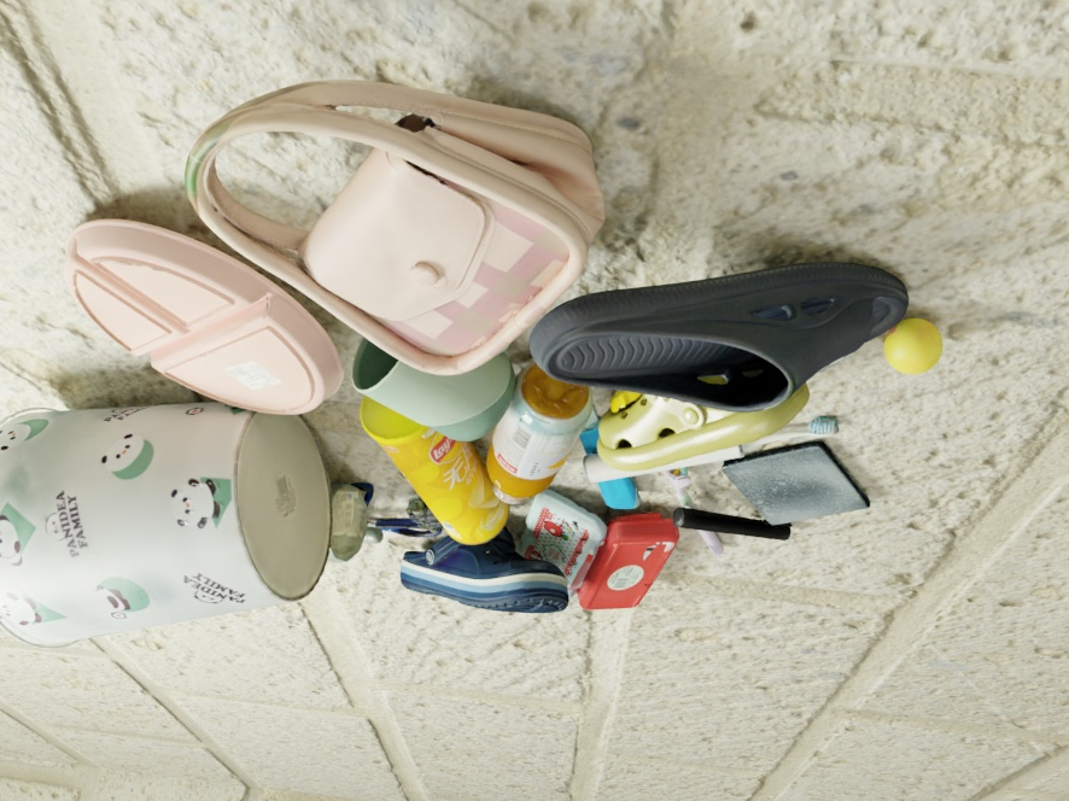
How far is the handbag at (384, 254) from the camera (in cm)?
68.0
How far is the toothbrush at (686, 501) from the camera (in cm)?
109.2
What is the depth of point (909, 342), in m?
0.770
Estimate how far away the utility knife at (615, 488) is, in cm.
100.7
